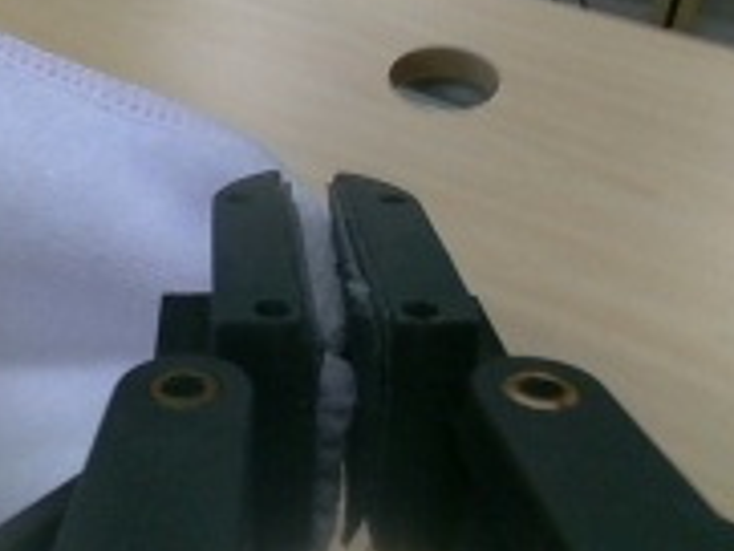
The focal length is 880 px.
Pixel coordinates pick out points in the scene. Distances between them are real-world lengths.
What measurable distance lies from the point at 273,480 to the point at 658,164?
32.0 cm

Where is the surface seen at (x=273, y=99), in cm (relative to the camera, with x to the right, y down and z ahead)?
(-4.2, -8.0, 39.2)

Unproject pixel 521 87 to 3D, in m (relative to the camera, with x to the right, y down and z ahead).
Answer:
(0.067, -0.085, 0.401)

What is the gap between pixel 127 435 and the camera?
64 mm

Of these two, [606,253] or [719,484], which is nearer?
[719,484]

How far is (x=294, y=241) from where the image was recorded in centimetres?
9.1

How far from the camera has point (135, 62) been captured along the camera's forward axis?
41.0 cm

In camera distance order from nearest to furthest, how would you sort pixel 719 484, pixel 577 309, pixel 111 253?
pixel 111 253
pixel 719 484
pixel 577 309

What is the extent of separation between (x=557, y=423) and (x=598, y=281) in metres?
0.265

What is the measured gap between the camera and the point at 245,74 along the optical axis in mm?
405

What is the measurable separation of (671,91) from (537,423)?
36.4cm

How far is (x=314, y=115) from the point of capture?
38.6cm

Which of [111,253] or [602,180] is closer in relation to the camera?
[111,253]

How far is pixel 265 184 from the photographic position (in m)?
0.108

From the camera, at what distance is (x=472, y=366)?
8.0cm

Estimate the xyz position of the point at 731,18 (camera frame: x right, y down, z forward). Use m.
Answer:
(0.612, -0.441, 1.568)

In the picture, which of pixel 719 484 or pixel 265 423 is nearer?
pixel 265 423

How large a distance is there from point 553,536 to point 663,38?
0.410 meters

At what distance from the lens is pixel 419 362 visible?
0.262 ft

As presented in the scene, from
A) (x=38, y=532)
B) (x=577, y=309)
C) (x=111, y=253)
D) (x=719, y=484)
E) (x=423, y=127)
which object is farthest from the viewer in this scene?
(x=423, y=127)

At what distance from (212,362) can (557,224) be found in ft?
0.937

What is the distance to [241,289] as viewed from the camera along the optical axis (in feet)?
0.265

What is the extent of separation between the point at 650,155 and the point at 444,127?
0.270 feet
